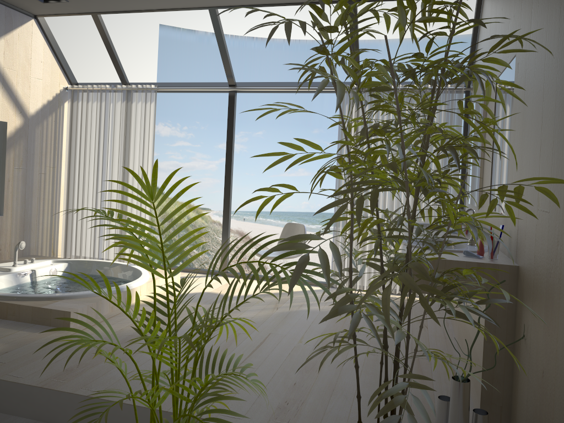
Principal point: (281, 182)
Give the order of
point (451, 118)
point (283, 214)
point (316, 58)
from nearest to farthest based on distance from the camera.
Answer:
point (316, 58)
point (451, 118)
point (283, 214)

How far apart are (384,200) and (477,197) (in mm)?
1262

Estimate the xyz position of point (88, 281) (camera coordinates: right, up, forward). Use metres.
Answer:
(-1.89, -0.97, 4.78)

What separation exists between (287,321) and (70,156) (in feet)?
11.6

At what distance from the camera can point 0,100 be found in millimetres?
4924

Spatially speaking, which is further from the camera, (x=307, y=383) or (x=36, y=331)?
(x=36, y=331)

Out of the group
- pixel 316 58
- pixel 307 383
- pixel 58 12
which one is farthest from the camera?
pixel 58 12

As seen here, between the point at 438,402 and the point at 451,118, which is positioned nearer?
the point at 438,402

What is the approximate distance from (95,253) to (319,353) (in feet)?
16.3

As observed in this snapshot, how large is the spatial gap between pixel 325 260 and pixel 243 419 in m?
1.50

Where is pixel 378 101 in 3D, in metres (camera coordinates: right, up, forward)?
(0.25, 0.21, 1.28)

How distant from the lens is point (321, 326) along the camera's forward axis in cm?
374

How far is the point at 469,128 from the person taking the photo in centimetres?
471

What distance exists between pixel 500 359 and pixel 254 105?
13793 millimetres

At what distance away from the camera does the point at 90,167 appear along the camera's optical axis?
5.74 metres

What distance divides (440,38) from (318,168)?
5324mm

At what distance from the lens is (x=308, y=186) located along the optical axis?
15.6 m

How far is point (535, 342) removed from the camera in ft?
6.26

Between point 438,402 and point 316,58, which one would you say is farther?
point 438,402

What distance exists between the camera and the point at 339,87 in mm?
1107

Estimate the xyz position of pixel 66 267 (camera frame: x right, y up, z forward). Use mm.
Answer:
(-2237, -891, 5070)

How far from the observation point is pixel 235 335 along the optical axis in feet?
5.84

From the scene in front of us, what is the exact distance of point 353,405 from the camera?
246cm
